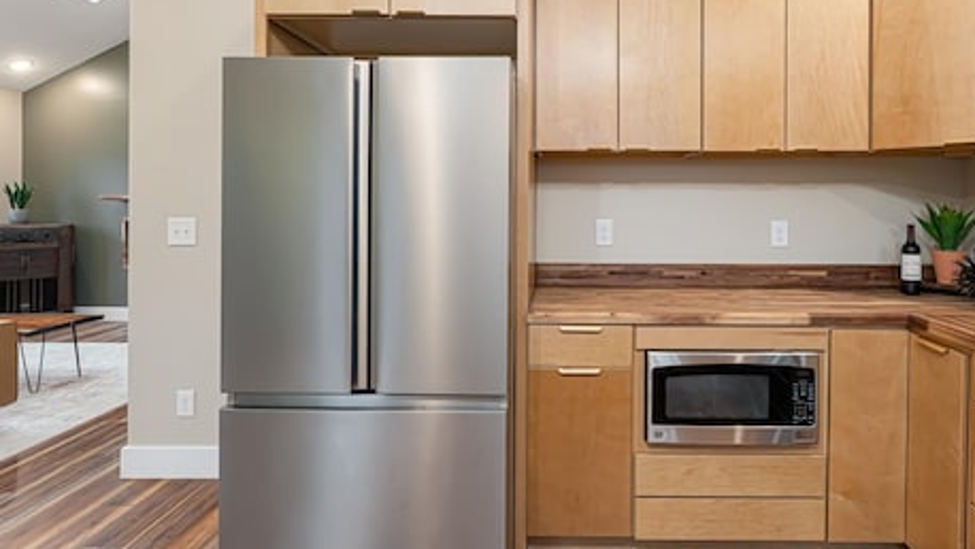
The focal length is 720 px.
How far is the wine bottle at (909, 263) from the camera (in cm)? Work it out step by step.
Endpoints: (911, 223), (910, 294)
True span ~ 29.6 cm
Span in the image = sqrt((911 - 910)**2 + (294 - 223)**2) = 71 px
Distance from the camera = focal length * true span / span in the image = 720 * 29.6 / 71 = 300.2 cm
